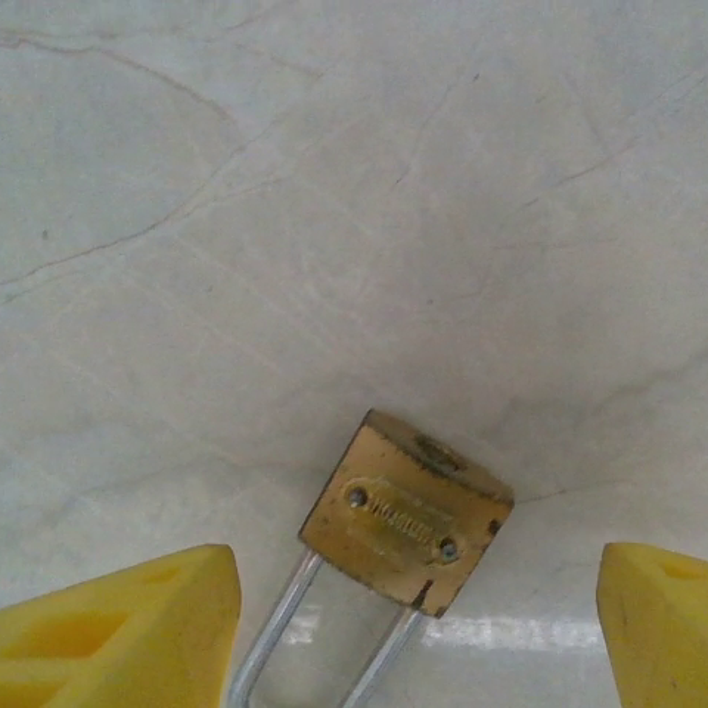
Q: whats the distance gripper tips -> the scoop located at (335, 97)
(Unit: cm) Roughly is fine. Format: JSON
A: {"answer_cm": null}
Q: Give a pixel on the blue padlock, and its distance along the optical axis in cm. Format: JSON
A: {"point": null, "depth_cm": null}
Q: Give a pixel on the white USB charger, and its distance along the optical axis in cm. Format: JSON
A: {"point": null, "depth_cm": null}
